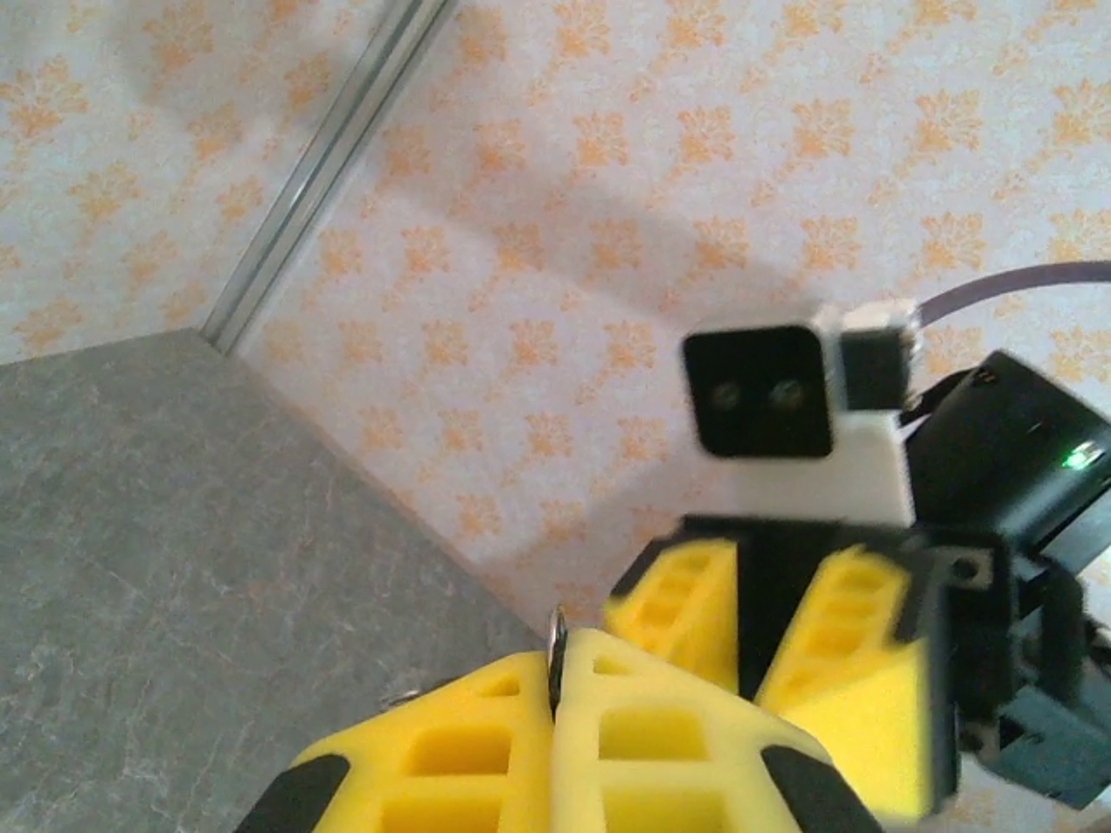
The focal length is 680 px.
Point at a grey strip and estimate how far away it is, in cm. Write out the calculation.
Location: (394, 51)
Opposite edges: (305, 155), (341, 178)
Apparent size = √((341 − 305)² + (178 − 155)²) = 43 px
Actual size ≈ 3.9 cm
Distance = focal length × actual size ÷ apparent size = 680 × 3.9 ÷ 43 = 61.7 cm
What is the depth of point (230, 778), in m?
0.408
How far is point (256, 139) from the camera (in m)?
0.580
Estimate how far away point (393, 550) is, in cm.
65.8
